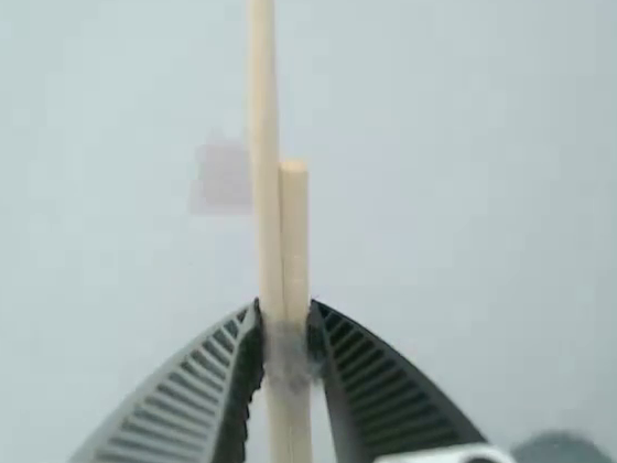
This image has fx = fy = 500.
depth of the surface at 545,284 ... 24.5 inches.
depth reading for the surface at 412,232 ... 20.4 inches.
farther from lens, the surface at 512,398 or the surface at 352,273 ... The surface at 512,398.
the surface at 324,444 depth value ... 20.5 inches.
the surface at 331,254 z distance from camera ... 18.9 inches.
the surface at 11,319 camera range ... 14.6 inches.
